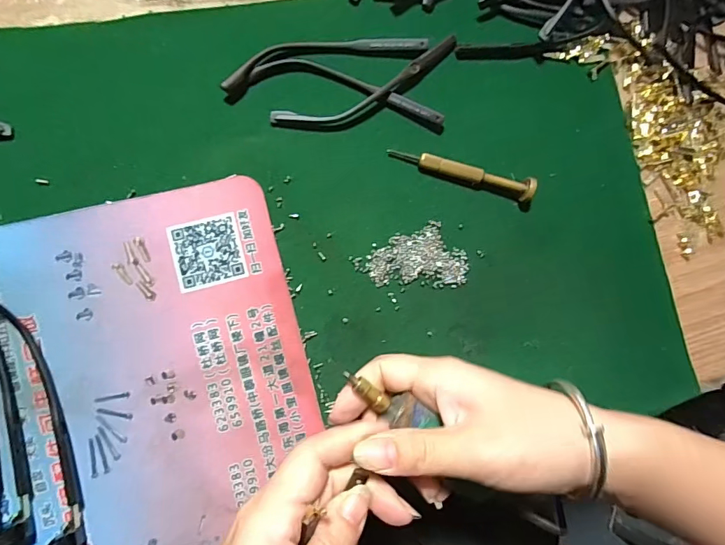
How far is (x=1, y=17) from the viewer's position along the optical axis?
0.243m

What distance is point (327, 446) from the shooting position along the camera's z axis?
0.192 meters

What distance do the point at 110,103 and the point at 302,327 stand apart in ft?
0.564

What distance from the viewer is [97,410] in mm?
228

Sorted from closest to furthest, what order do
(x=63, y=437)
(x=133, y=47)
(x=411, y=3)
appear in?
(x=63, y=437)
(x=133, y=47)
(x=411, y=3)

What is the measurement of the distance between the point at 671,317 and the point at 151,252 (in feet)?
1.113

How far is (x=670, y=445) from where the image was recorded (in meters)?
0.196

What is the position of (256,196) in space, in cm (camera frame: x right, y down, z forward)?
(-6.2, -4.5, 25.3)

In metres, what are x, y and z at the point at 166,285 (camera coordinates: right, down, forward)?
(-0.112, 0.007, 0.242)

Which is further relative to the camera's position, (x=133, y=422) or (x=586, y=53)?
(x=586, y=53)

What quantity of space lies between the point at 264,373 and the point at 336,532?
0.310 ft

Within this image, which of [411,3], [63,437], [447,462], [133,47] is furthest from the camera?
[411,3]

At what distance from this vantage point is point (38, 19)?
0.810 ft

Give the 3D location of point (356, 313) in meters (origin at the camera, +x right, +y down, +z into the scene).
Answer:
(-0.004, 0.025, 0.263)

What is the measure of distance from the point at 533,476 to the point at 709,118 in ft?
0.964

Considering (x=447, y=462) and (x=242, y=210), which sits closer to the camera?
(x=447, y=462)

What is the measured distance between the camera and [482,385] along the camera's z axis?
20.6 cm

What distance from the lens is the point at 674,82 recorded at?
1.022 feet

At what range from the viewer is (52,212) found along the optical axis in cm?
23.7

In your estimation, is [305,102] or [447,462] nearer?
[447,462]

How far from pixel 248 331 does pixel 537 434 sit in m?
0.158

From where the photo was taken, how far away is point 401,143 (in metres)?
0.280

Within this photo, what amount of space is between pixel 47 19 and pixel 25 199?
0.107 meters
